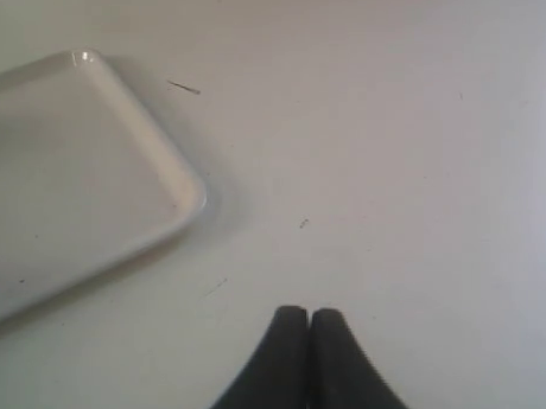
[request] Looking at this photo, would you say pixel (x=437, y=173) is nearer to the camera than pixel (x=158, y=378)?
A: No
B: Yes
[reply] A
[request] From where this photo was taken, how far away is pixel (x=480, y=340)?
A: 262 millimetres
B: 2268 millimetres
C: 538 millimetres
D: 1104 millimetres
[reply] A
[request] Relative to the camera, is pixel (x=18, y=349) farther off than pixel (x=315, y=64)?
A: Yes
B: No
[reply] B
[request] Pixel (x=192, y=29) is less than 850 millimetres from camera, true?
A: No
B: Yes
[reply] B
